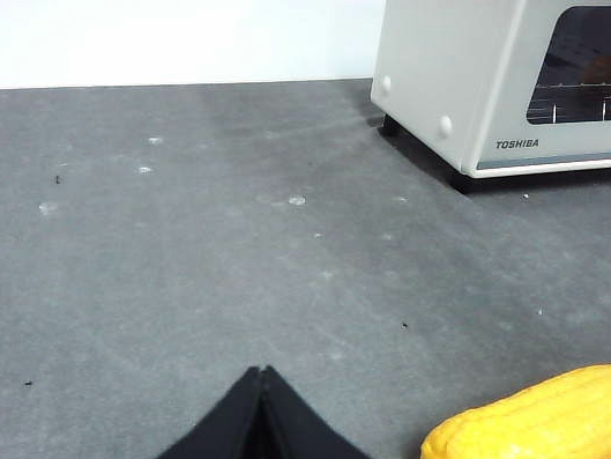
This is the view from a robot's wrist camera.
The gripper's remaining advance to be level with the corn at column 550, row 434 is 0.072 m.
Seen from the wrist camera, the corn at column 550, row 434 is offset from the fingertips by 0.115 m to the right.
